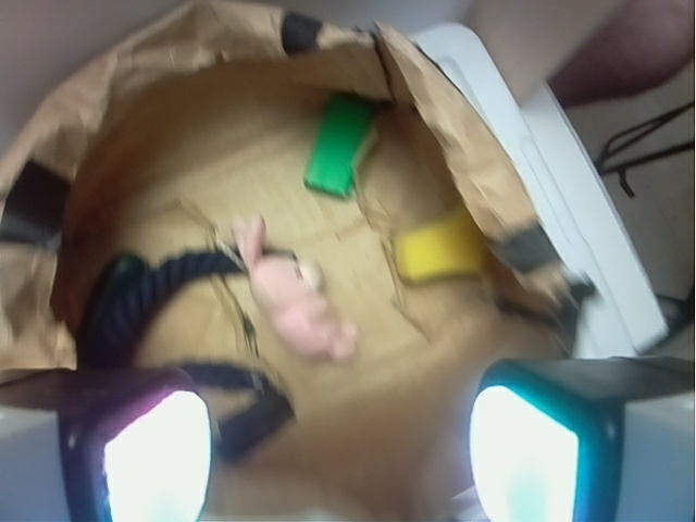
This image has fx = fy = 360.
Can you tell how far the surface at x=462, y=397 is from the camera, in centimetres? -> 22.6 centimetres
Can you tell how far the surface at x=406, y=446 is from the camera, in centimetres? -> 22.7 centimetres
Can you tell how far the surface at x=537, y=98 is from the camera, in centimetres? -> 26.0 centimetres
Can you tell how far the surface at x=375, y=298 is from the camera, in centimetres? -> 24.1 centimetres
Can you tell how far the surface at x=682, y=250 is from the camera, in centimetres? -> 85.2 centimetres
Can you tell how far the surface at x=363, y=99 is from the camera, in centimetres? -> 23.2 centimetres
